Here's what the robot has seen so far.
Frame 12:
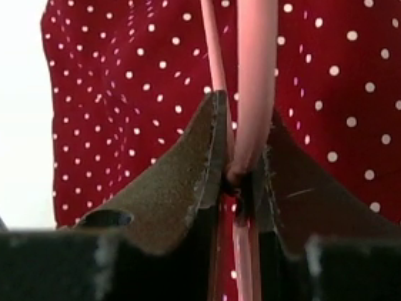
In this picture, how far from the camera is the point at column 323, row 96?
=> 21.1cm
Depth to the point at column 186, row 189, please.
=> 9.3cm
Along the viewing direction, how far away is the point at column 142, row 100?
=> 29.6cm
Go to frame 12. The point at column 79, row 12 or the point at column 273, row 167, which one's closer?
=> the point at column 273, row 167
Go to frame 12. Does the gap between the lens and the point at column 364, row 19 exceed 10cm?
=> yes
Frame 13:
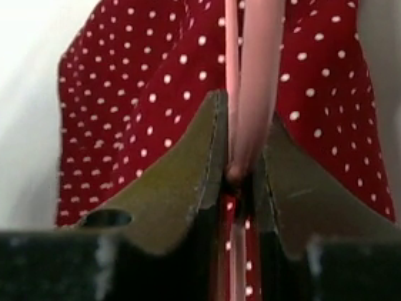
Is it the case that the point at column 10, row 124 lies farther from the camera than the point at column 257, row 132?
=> yes
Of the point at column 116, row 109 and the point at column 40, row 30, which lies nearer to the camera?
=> the point at column 116, row 109
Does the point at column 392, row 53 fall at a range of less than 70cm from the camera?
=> yes
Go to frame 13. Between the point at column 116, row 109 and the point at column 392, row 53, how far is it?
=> 17.5cm
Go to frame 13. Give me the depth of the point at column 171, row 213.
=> 7.8cm
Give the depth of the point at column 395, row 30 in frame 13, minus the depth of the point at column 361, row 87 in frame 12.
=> 12.7cm
